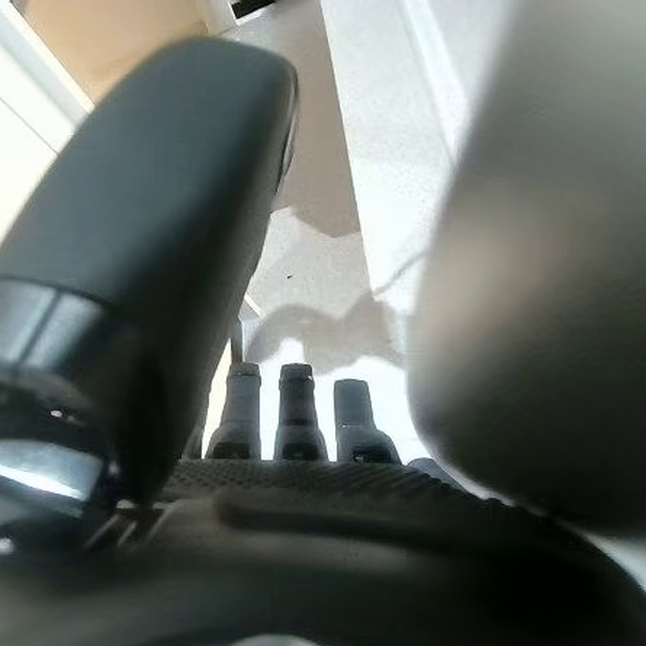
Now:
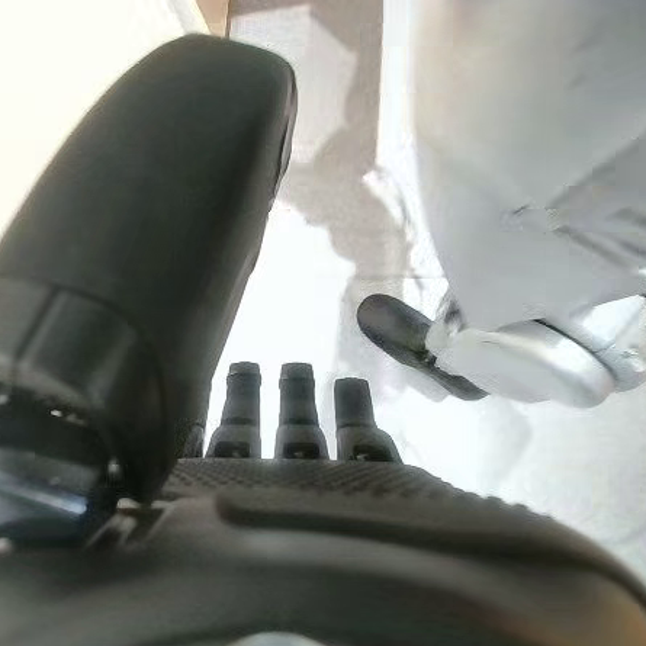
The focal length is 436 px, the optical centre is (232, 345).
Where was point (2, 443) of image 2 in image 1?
on the gripper
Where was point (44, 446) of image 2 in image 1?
on the gripper
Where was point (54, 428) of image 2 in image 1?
on the gripper
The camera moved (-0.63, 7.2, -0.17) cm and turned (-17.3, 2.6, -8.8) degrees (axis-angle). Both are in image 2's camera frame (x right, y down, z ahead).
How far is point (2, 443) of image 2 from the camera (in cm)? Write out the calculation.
Same point in image 1: it moves with the camera, so can't triangulate
Estimated depth ≈ 5.4 cm
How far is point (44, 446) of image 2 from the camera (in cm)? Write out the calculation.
Same point in image 1: it moves with the camera, so can't triangulate
Estimated depth ≈ 5.3 cm
